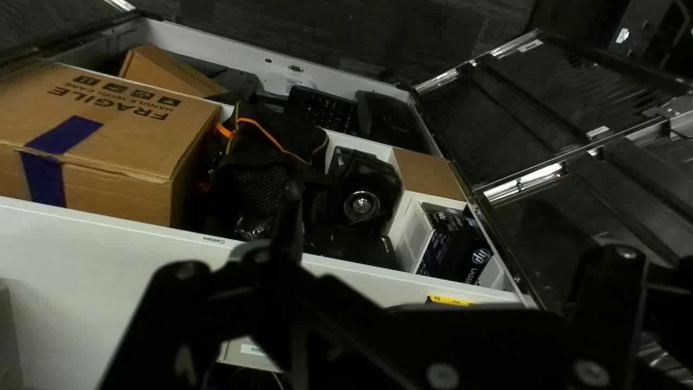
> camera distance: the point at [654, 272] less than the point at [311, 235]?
yes
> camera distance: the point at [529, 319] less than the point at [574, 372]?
no
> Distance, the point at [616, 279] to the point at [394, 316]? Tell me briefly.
Taking depth into account, the point at [616, 279] and the point at [394, 316] are 6.0 cm apart.
